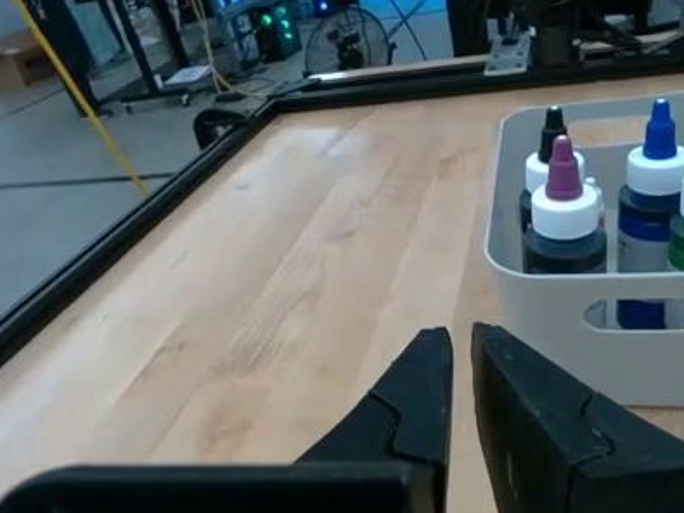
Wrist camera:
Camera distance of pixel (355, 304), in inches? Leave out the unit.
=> 14.5
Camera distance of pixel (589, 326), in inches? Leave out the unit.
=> 8.8
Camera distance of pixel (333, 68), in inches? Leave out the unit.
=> 126.2
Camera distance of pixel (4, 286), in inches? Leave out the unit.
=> 90.2
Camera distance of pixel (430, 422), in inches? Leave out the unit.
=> 2.6
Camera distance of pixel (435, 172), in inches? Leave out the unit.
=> 19.8
